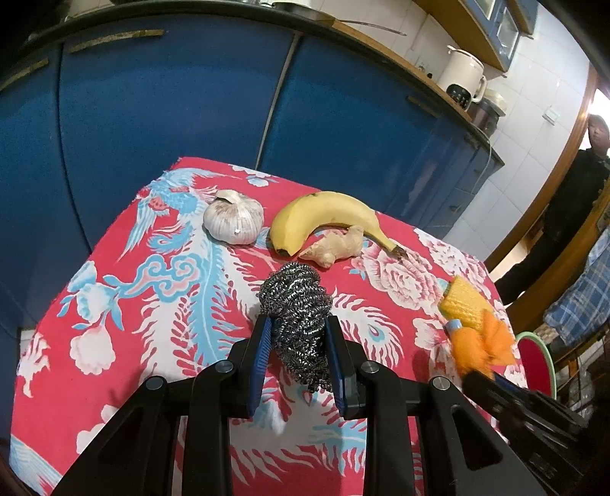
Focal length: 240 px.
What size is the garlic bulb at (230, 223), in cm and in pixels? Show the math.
Real span: about 4.5 cm
Edge pixels: (222, 241), (245, 195)
Apparent span = sqrt((245 - 222)^2 + (241 - 195)^2) = 51 px
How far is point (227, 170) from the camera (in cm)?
29.0
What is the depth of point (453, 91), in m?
0.555
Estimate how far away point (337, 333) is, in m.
0.103
